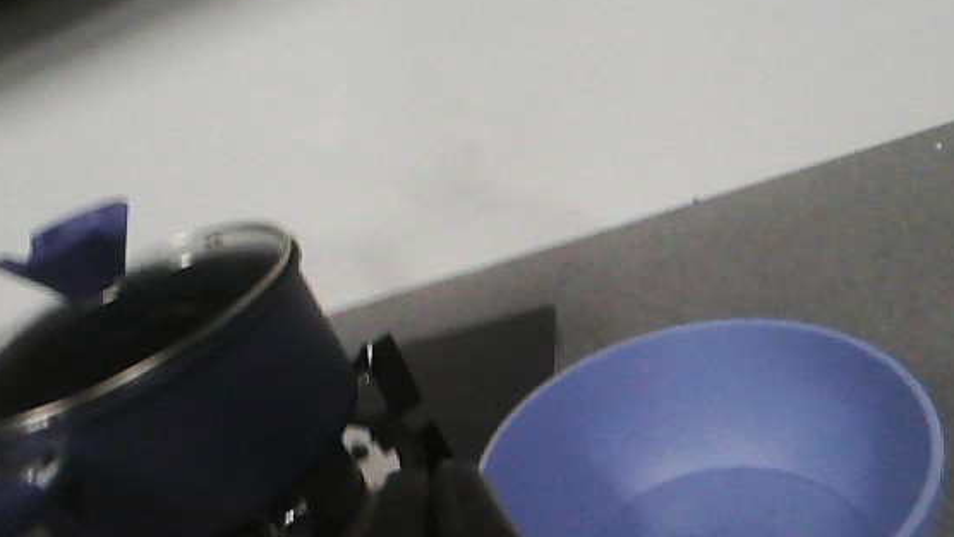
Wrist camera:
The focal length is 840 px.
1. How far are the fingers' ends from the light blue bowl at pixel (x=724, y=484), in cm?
roughly 25 centimetres
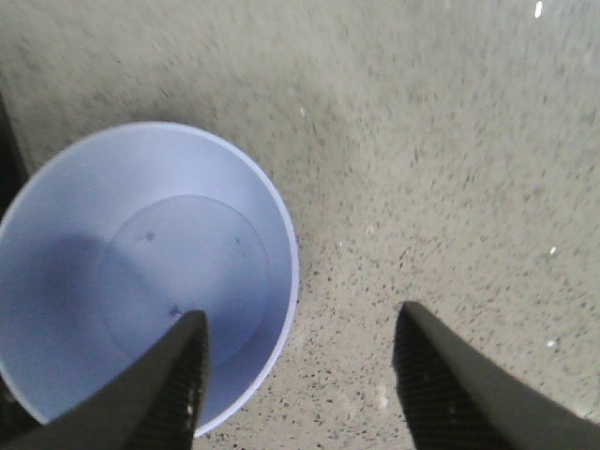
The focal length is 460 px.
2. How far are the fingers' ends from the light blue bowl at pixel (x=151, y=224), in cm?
roughly 18 centimetres
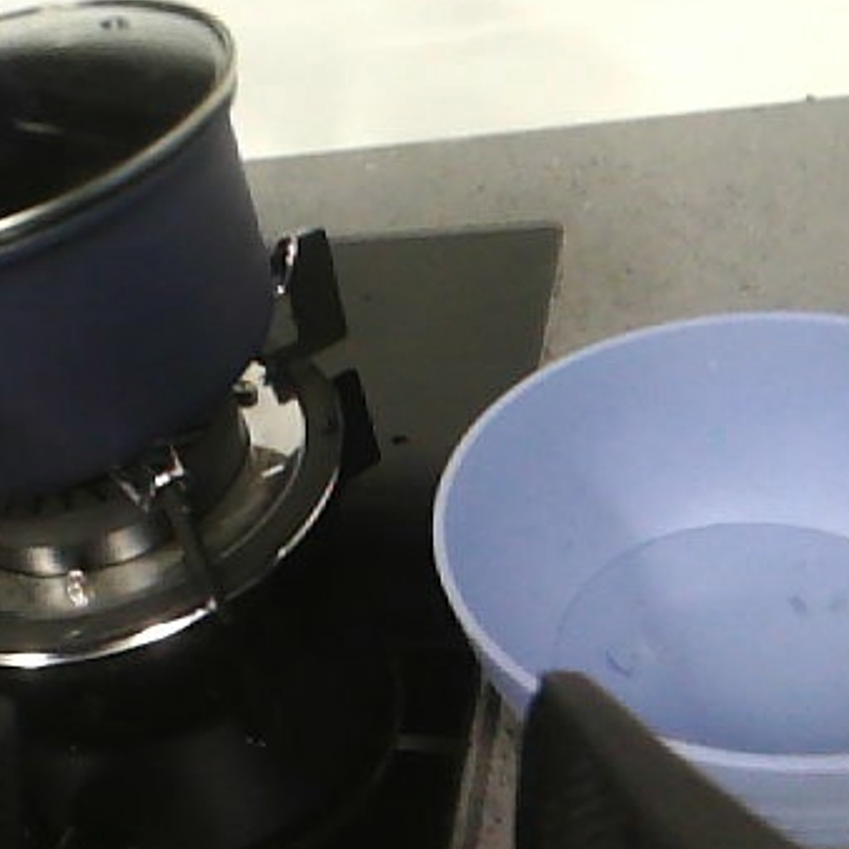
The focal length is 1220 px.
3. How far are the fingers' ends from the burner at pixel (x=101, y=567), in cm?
roughly 29 centimetres
